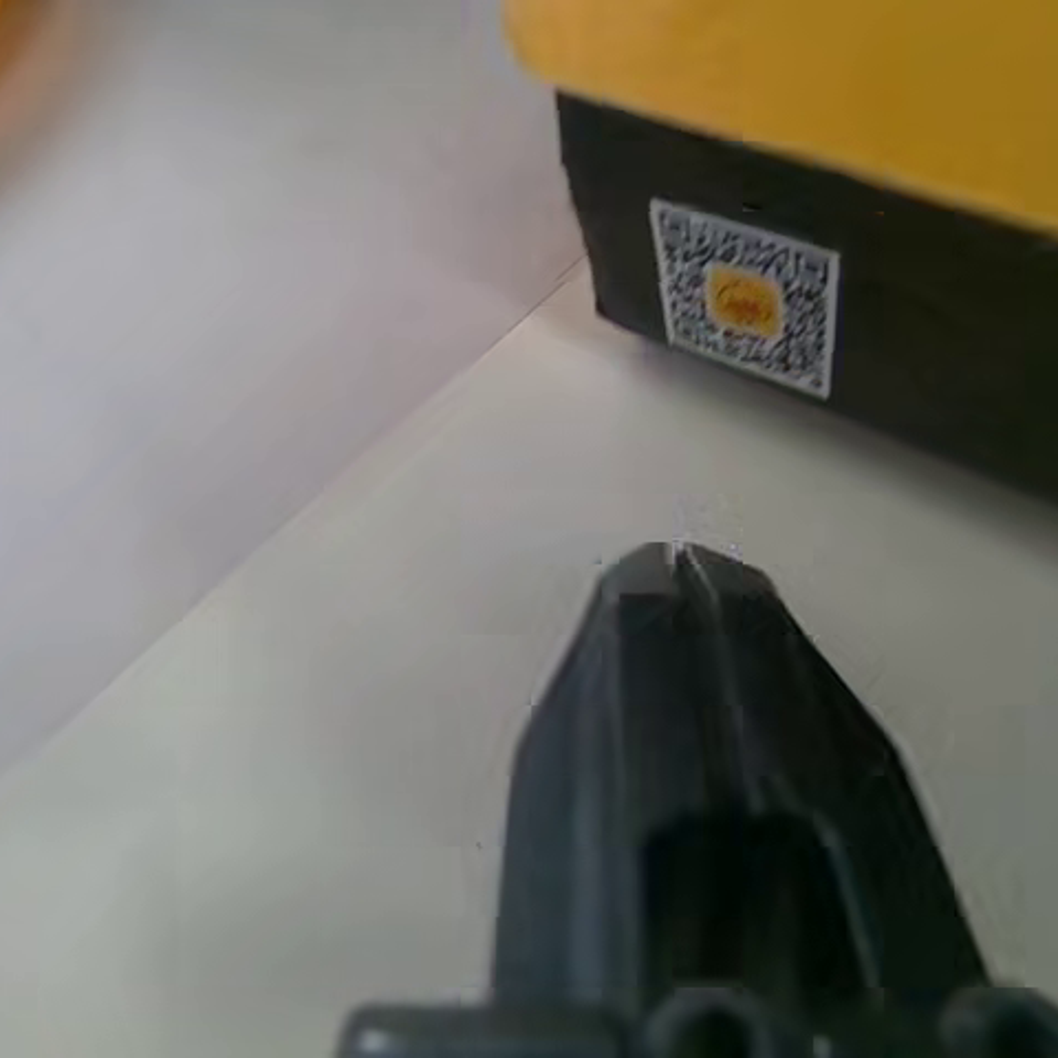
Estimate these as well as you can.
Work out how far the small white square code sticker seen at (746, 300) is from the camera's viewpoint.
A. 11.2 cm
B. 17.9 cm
A.

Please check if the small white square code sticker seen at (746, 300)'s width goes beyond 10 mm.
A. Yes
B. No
A.

